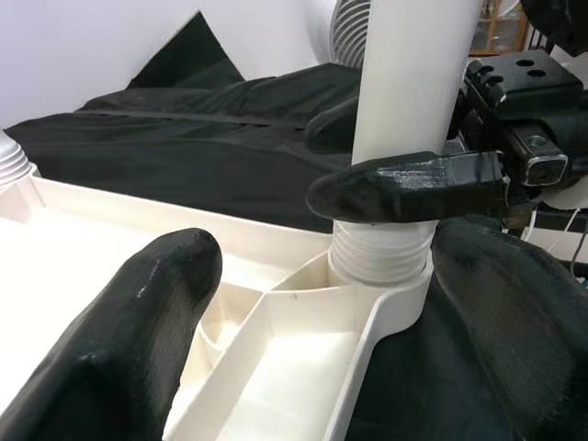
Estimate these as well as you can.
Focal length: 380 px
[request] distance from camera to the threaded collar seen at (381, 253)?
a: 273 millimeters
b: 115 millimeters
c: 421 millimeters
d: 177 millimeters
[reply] d
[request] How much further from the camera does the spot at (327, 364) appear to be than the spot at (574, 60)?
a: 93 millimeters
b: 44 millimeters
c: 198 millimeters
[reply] b
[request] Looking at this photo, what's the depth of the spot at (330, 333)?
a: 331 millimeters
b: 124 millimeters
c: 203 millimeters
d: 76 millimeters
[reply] c
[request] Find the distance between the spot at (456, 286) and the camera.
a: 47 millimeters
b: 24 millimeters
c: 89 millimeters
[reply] c
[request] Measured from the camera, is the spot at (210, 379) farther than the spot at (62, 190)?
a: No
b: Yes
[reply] a
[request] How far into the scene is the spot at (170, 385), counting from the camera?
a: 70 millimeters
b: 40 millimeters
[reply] a
